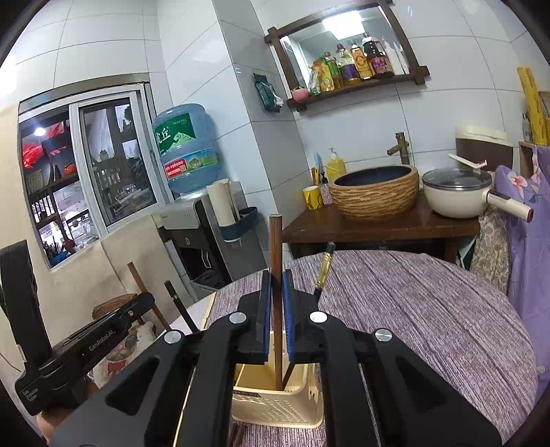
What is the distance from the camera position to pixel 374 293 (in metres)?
0.39

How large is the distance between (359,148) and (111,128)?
1312mm

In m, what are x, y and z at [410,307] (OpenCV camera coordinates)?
(0.254, 0.161, 0.316)

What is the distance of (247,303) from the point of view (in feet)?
0.30

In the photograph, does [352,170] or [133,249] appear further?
[352,170]

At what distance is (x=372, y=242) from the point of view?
26.00 inches

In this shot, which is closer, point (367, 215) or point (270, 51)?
point (367, 215)

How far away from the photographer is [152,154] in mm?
937

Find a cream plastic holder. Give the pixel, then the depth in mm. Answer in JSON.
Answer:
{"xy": [275, 402], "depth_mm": 139}

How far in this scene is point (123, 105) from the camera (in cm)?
79.3

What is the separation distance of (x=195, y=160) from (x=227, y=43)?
579 mm

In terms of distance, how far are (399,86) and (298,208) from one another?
0.82 meters

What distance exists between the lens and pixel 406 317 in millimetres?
300

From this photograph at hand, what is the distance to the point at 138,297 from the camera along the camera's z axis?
161 millimetres

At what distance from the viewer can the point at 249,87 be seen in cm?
79.6

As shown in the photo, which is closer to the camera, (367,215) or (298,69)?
(367,215)

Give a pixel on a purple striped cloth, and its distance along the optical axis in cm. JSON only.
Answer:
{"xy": [412, 309], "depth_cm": 30.8}

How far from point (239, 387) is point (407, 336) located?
28.3 cm

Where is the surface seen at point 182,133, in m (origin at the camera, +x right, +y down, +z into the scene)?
(-0.380, -0.362, 0.747)
